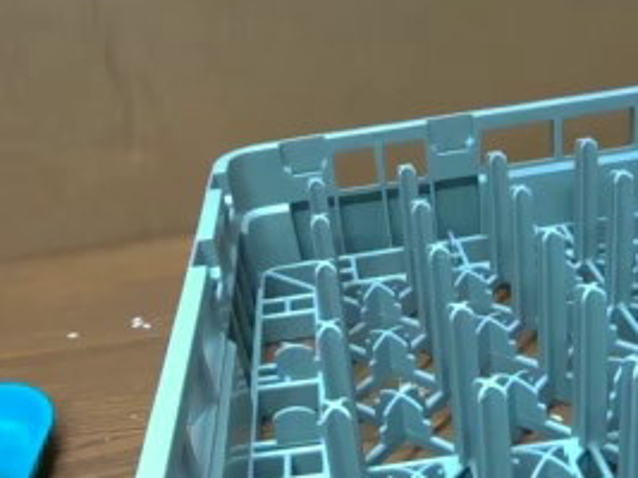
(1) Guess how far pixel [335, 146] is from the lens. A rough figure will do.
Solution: approximately 499 millimeters
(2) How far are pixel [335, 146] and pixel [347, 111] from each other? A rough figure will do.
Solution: approximately 117 millimeters
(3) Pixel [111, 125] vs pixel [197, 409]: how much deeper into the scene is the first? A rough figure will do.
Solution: approximately 327 millimeters
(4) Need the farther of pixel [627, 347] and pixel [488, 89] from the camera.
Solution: pixel [488, 89]
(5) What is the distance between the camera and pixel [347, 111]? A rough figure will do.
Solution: approximately 608 millimeters
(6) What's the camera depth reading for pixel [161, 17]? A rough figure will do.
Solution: approximately 576 millimeters
